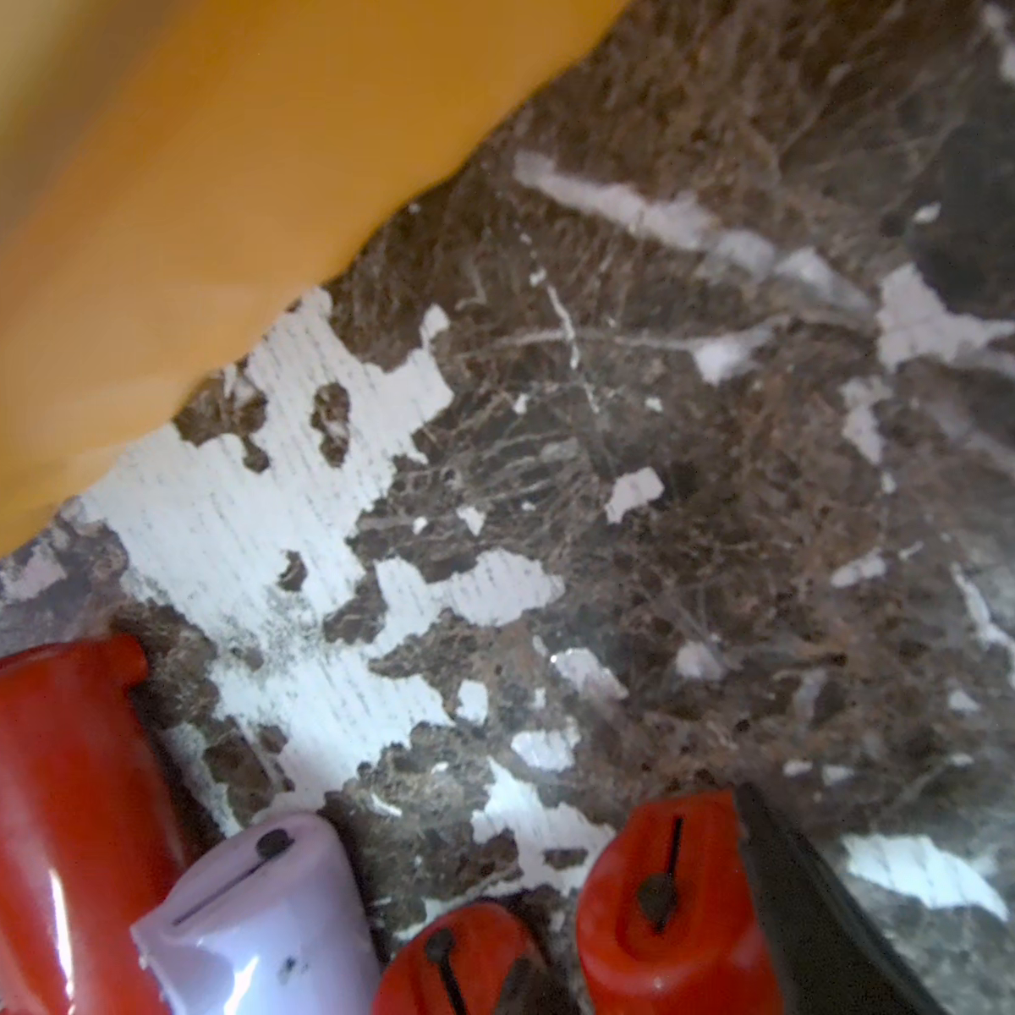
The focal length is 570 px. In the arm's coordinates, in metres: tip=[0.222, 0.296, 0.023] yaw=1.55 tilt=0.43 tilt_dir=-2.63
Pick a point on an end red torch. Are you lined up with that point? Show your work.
End red torch: pixel (662, 905)
Going straight down, the gripper lands at: (596, 825)
Error right in the picture ~ 0.013 m
Error up in the picture ~ -0.003 m
Picture right, in the arm's axes = (cos(yaw), sin(yaw)) = (cos(1.55), sin(1.55)) = (0.021, 1.000)
Picture up, in the arm's axes = (-sin(yaw), cos(yaw)) = (-1.000, 0.021)
Move = error right * picture right + error up * picture up = 0.013 * (0.021, 1.000) + (-0.003) * (-1.000, 0.021) = (0.003, 0.013) m
Target = tip + move = (0.222, 0.296) + (0.003, 0.013) = (0.225, 0.309) m
Length of the move = sqrt(0.003**2 + 0.013**2) = 0.013 m
Lined up (within 0.02 m)? 0.013 < 0.02, so yes
